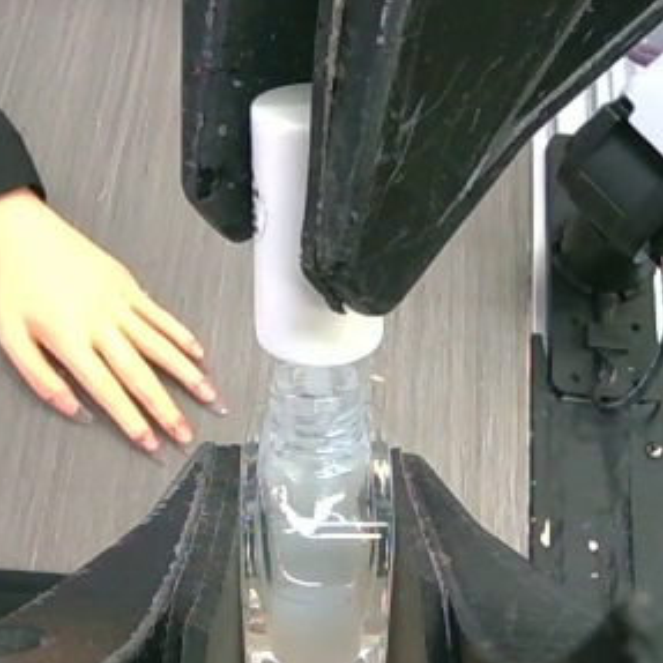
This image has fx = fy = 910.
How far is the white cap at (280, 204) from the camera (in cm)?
11.0
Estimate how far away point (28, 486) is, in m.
0.527
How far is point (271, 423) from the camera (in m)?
0.120
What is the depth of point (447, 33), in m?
0.087
